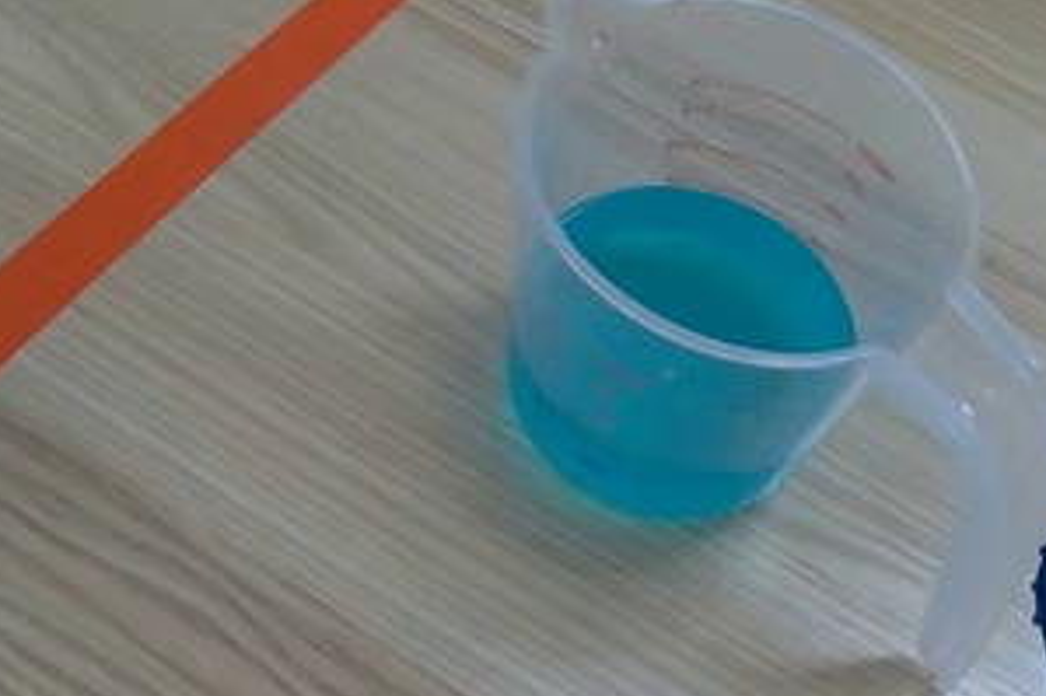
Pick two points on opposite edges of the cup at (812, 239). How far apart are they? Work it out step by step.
Physical size ≈ 10.8 cm
Endpoints: (663, 516), (903, 73)
Size in pixels = √((903 − 663)² + (516 − 73)²) = 504 px
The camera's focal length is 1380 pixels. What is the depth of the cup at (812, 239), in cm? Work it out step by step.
Depth = focal length × physical size / size in pixels = 1380 × 10.8 / 504 = 29.6 cm
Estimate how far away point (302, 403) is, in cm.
32.4
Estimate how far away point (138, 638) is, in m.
0.290
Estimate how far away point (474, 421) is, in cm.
33.0
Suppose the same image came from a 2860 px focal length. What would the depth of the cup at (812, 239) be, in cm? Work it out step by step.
Depth = focal length × physical size / size in pixels = 2860 × 10.8 / 504 = 61.3 cm
